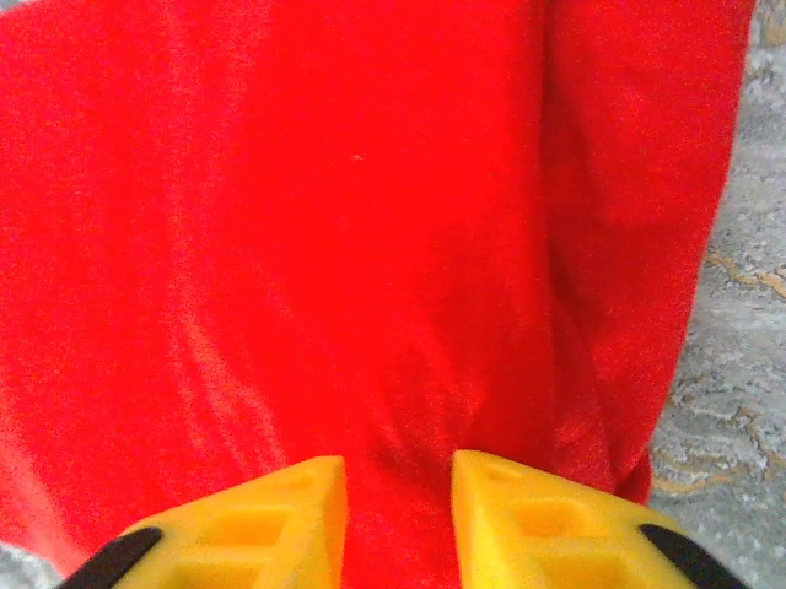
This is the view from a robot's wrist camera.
Find the gripper displacement, left-right and up-down in the camera view, that aligns it with the red t-shirt @ (307, 221).
(A) right: 2.5 cm, up: 3.3 cm (B) right: 2.5 cm, down: 3.3 cm (C) left: 2.5 cm, down: 3.3 cm (D) left: 2.5 cm, up: 3.3 cm
(D)
What distance separates the red t-shirt @ (307, 221) from the camera?
(A) 13.4 cm (B) 9.1 cm (C) 19.6 cm
(A)
